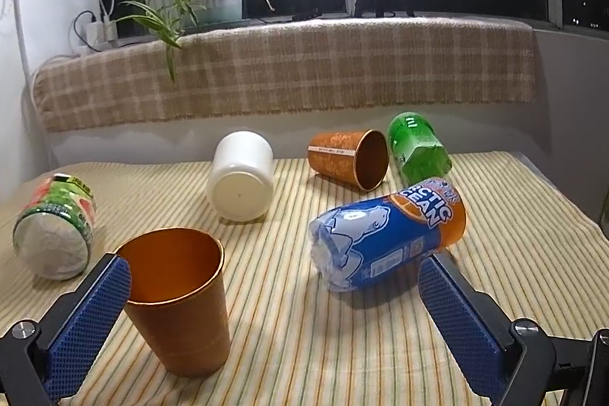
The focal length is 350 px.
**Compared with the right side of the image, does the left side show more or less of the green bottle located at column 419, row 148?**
less

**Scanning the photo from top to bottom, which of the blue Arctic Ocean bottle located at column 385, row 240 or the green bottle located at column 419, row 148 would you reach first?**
the green bottle

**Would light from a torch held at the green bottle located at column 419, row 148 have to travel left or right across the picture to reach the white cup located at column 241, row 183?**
left

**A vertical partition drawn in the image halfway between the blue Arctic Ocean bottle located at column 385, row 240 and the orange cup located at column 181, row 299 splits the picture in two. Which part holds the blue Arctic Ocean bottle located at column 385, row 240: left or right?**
right

